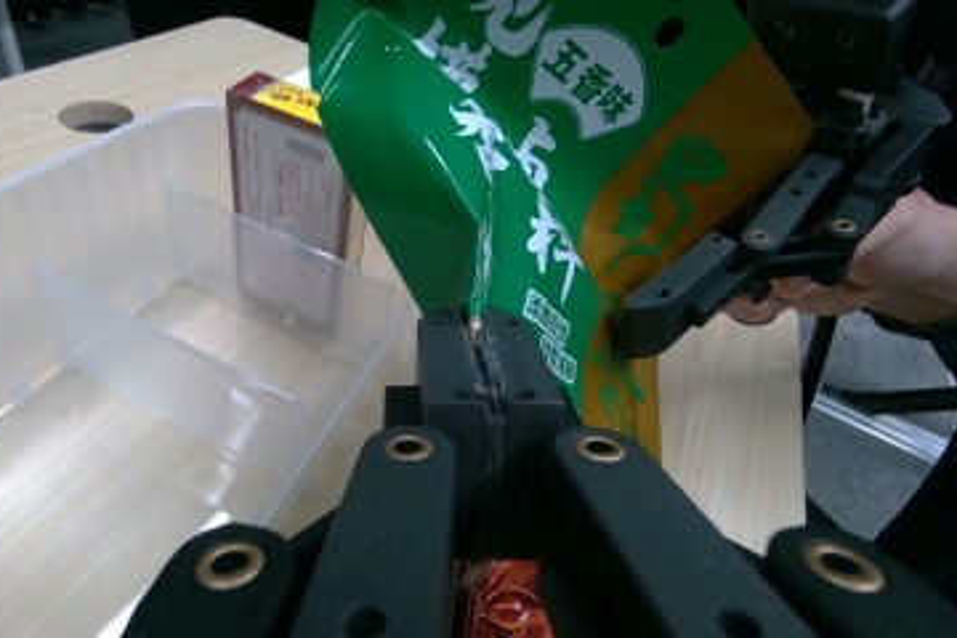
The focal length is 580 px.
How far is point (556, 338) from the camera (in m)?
0.149
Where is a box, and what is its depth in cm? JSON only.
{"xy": [291, 182], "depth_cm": 24.5}
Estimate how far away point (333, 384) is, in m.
0.291
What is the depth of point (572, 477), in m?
0.066
